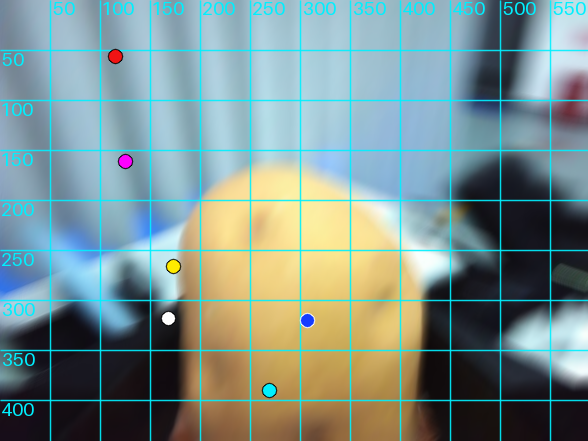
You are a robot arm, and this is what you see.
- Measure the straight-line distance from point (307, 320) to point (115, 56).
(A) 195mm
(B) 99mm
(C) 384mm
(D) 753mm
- D
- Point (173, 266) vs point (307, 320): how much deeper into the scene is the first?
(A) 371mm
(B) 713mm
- B
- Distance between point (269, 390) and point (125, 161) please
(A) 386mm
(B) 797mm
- B
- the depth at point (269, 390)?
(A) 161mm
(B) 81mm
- B
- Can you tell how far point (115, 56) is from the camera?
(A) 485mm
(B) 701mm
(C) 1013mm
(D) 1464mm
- B
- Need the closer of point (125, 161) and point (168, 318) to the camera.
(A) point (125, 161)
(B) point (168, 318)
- B
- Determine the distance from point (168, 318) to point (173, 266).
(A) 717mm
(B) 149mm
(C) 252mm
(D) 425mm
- A
